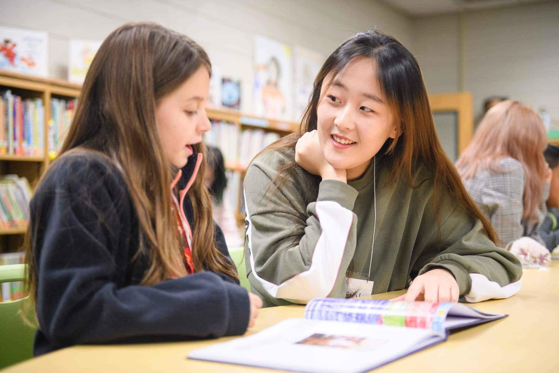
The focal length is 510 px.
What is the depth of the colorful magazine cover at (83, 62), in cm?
305.3
